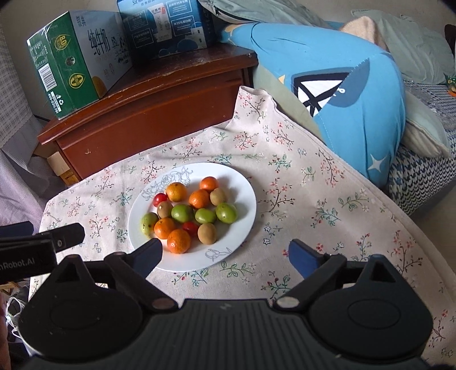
As for the blue carton at pixel column 160, row 28 and the green carton at pixel column 79, row 53, the farther away is the blue carton.
Width-wise, the orange at pixel column 179, row 240 comes in at 3 cm.
